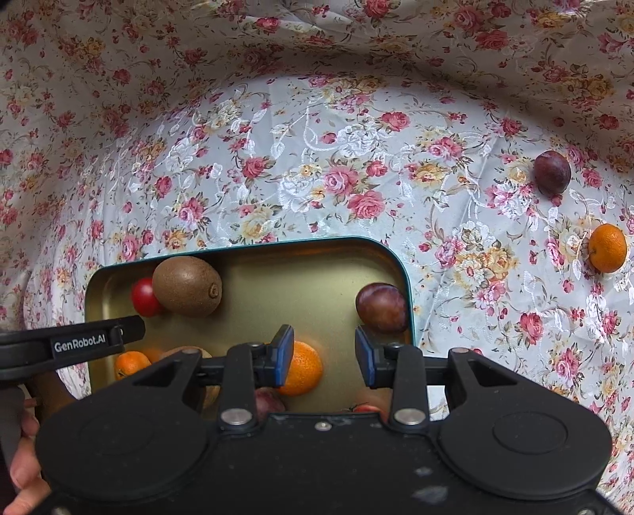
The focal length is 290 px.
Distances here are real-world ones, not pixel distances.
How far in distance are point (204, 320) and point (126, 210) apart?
0.558ft

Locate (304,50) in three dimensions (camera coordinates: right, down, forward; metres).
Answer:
(-0.024, -0.232, 0.267)

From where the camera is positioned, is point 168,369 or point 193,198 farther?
point 193,198

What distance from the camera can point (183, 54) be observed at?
0.900ft

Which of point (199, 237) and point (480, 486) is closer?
point (480, 486)

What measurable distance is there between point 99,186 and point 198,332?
0.263 meters

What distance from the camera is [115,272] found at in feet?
0.814

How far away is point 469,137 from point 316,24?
0.587ft

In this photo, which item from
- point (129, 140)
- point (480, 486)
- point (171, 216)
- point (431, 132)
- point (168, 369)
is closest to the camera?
point (480, 486)

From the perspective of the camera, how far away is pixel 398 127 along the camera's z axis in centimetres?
24.5

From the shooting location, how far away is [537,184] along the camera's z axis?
0.216 m

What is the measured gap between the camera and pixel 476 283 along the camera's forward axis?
0.211 meters

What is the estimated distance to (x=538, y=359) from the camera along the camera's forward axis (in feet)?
0.620

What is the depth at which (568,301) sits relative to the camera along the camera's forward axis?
0.627 ft

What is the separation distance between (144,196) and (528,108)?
0.433m

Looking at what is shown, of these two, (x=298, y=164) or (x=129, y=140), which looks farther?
(x=129, y=140)

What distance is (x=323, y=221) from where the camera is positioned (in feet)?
0.786

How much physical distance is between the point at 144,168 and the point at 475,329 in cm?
38.0

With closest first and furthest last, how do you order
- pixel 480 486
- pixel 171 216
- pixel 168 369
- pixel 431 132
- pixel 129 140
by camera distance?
pixel 480 486
pixel 168 369
pixel 431 132
pixel 171 216
pixel 129 140

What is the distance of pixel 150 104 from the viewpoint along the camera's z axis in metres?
0.322

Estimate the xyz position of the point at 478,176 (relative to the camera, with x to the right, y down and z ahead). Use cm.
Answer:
(13.1, -7.2, 22.3)

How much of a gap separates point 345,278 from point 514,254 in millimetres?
144

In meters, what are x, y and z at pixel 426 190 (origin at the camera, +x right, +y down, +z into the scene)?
(0.083, -0.058, 0.231)
